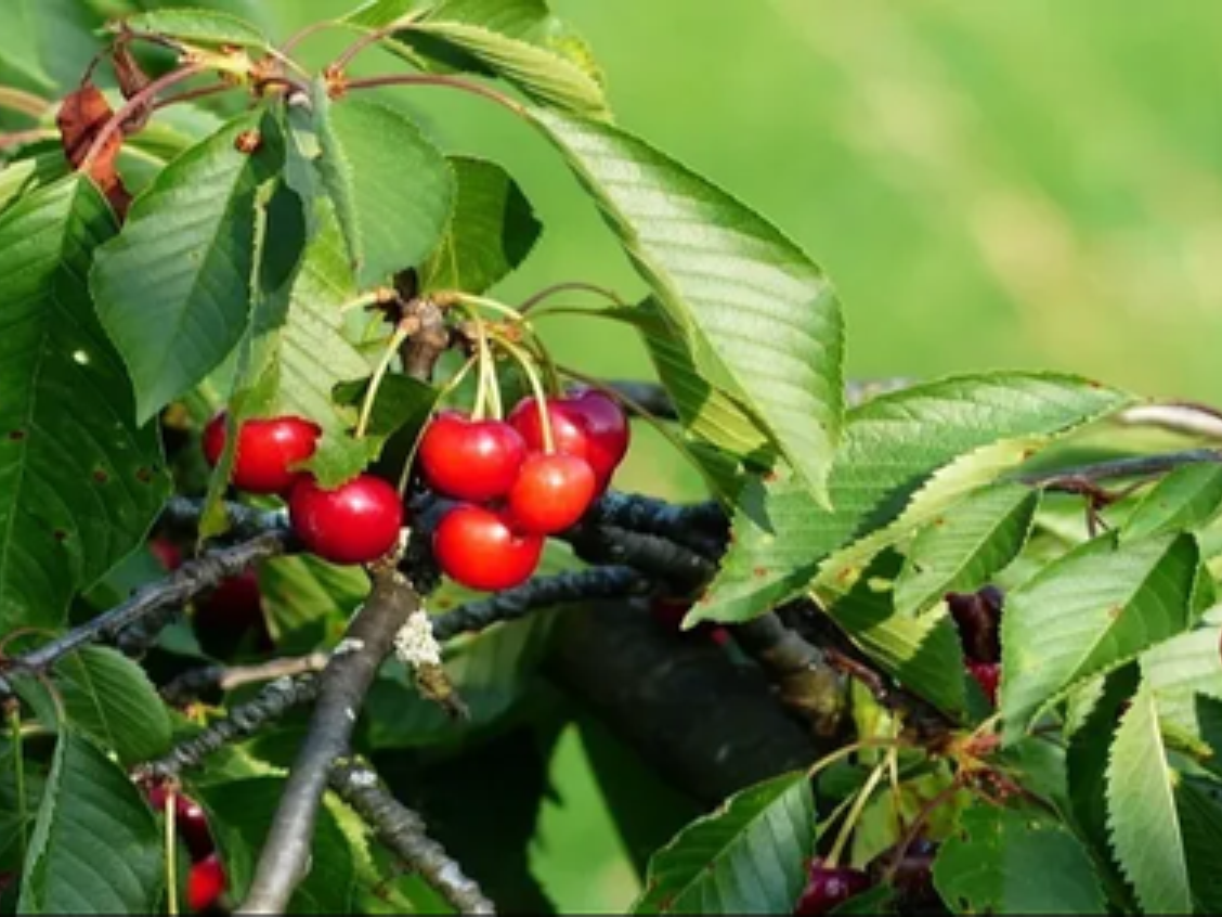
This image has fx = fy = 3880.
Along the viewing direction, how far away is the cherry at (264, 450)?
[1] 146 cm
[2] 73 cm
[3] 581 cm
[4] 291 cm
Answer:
2
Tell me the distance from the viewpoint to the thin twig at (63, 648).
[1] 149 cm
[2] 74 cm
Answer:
2
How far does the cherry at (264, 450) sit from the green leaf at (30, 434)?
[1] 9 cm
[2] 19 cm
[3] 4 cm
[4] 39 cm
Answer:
3
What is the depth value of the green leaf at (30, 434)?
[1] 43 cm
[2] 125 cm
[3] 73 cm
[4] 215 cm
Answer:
3
